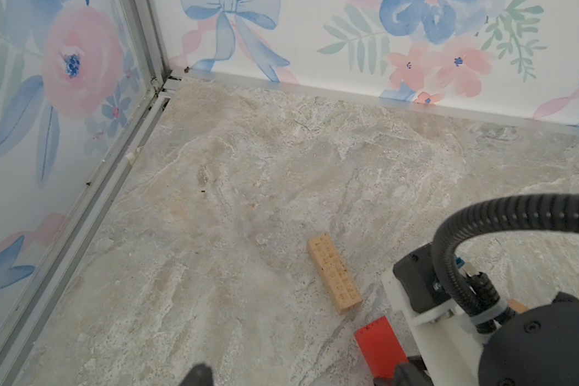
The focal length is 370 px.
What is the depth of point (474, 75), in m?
0.529
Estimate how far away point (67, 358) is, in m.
0.312
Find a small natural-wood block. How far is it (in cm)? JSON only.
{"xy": [343, 291], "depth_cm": 34.7}
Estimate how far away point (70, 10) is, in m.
0.403
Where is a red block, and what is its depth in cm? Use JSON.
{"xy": [376, 339], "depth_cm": 31.7}
